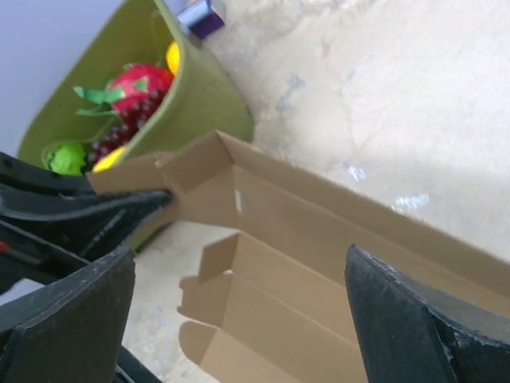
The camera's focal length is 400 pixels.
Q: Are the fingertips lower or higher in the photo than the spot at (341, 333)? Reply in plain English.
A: The fingertips are higher in the photo.
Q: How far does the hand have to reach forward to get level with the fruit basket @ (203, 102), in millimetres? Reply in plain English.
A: Around 324 mm forward.
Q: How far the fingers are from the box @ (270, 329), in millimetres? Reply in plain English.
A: About 248 mm.
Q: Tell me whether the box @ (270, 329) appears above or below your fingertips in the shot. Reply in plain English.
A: In the shot, the box @ (270, 329) is below the fingertips.
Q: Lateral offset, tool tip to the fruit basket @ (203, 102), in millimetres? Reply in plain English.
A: 45 mm left, approximately.
